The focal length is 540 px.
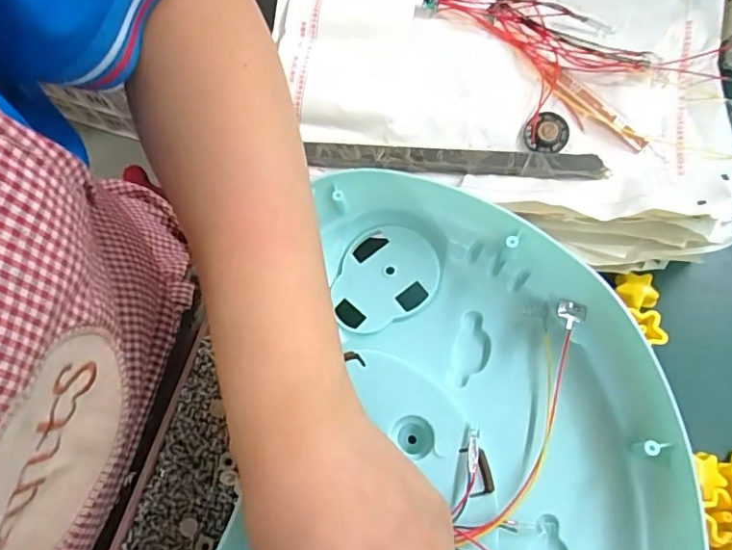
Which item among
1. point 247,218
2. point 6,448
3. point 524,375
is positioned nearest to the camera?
point 6,448

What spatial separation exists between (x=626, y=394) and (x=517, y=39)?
238 millimetres

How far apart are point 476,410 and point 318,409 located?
10.4 cm

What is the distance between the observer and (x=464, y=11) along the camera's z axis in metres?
0.364

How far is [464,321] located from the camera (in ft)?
0.963

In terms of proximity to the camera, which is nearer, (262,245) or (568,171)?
(262,245)

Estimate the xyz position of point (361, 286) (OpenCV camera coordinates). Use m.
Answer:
(-0.003, 0.006, 0.298)

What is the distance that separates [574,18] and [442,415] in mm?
274

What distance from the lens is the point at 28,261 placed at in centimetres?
16.8

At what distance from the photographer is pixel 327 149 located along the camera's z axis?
0.366m

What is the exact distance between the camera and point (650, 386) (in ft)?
0.818

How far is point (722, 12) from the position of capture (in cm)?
35.6

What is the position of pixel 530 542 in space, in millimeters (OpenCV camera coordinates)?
(76, 123, 249)

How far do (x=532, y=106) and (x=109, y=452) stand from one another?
0.319 meters

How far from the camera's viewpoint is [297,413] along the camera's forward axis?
0.646 ft

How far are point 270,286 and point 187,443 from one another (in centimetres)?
15.5

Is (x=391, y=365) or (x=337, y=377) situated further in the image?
(x=391, y=365)

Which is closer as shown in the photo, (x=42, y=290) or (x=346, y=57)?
(x=42, y=290)

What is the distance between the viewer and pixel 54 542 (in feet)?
0.748

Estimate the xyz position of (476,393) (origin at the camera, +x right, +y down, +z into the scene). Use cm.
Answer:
(5.7, 6.1, 27.7)

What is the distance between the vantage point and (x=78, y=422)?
22.4cm

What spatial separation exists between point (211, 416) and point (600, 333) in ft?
0.713

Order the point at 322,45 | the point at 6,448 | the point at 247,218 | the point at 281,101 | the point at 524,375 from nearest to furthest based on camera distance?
the point at 6,448 < the point at 247,218 < the point at 281,101 < the point at 524,375 < the point at 322,45
